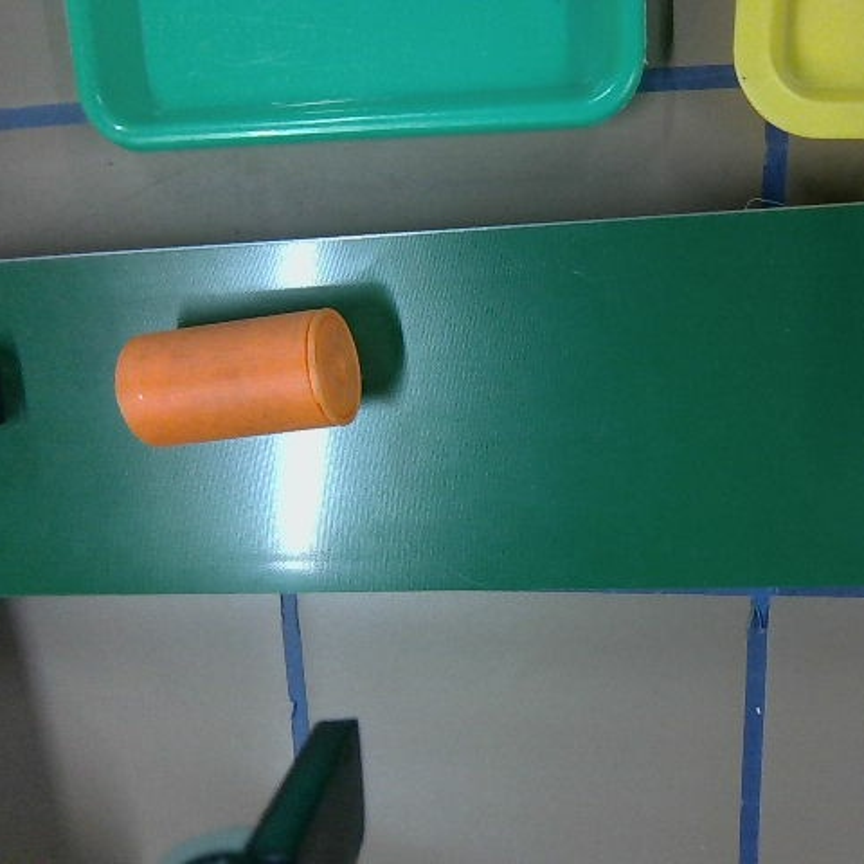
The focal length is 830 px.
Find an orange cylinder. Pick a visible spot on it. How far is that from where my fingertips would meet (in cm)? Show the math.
Where the fingertips would meet: pixel (611, 739), depth: about 16.0 cm
Orange cylinder: pixel (279, 373), depth: about 30.8 cm
Ahead = object depth - fingertip depth = 30.8 - 16.0 = 14.8 cm
Right of the fingertips: about -11.3 cm
Down from the fingertips: about -8.0 cm
Distance = sqrt(ahead^2 + right^2 + down^2) = sqrt(14.8^2 + (-11.3)^2 + (-8.0)^2) = 20.3 cm
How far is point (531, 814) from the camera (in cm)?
45.1
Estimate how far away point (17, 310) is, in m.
0.347
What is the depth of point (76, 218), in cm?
40.7
